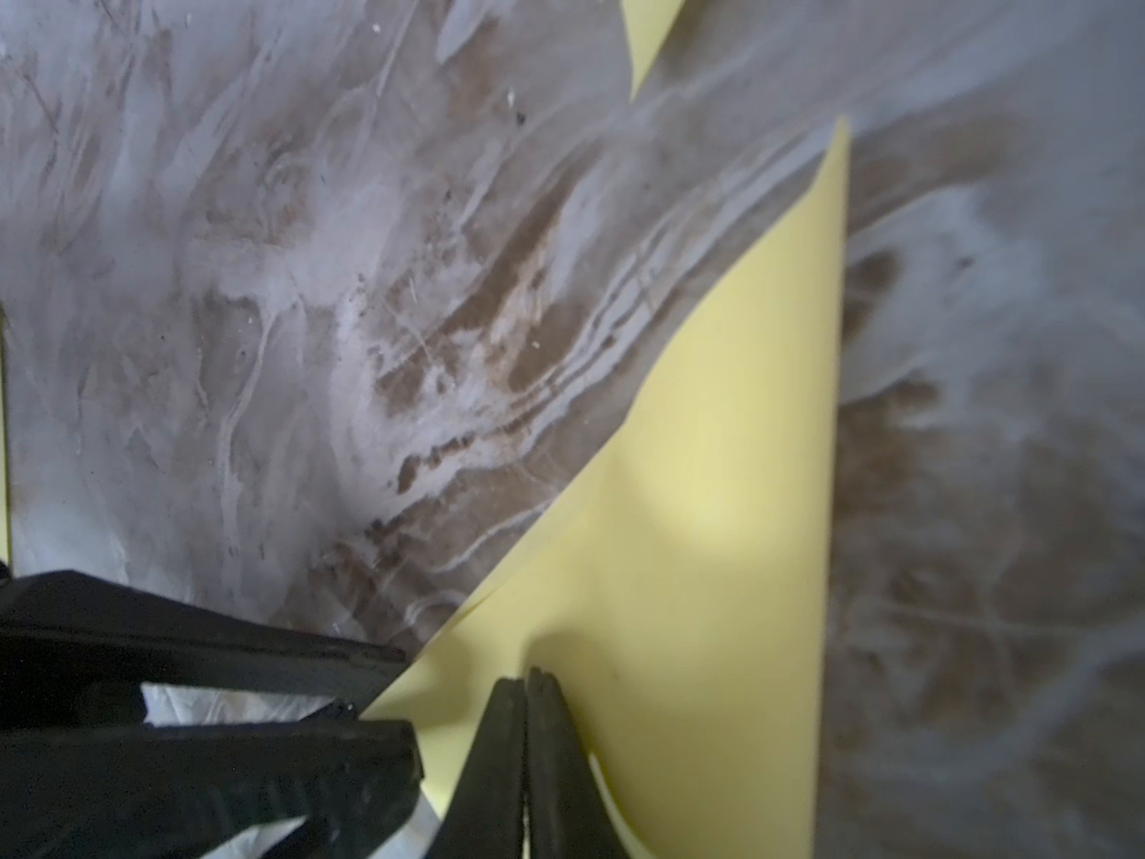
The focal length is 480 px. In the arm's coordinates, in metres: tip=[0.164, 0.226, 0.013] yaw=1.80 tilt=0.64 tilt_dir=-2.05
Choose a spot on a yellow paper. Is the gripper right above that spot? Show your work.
Yellow paper: at (660, 588)
Where the gripper would land: (539, 693)
Error right in the image ≈ 0.024 m
Error up in the image ≈ 0.025 m
Image right, in the arm's axes = (cos(yaw), sin(yaw)) = (cos(1.80), sin(1.80)) = (-0.227, 0.974)
Image up, in the arm's axes = (-sin(yaw), cos(yaw)) = (-0.974, -0.227)
Move = error right × image right + error up × image up = 0.024 × (-0.227, 0.974) + 0.025 × (-0.974, -0.227) = (-0.030, 0.018) m
Target = tip + move = (0.164, 0.226) + (-0.030, 0.018) = (0.134, 0.244) m
Distance to move = √((-0.030)² + 0.018²) = 0.035 m
Lined up (within 0.02 m)? 0.035 ≥ 0.02, so no
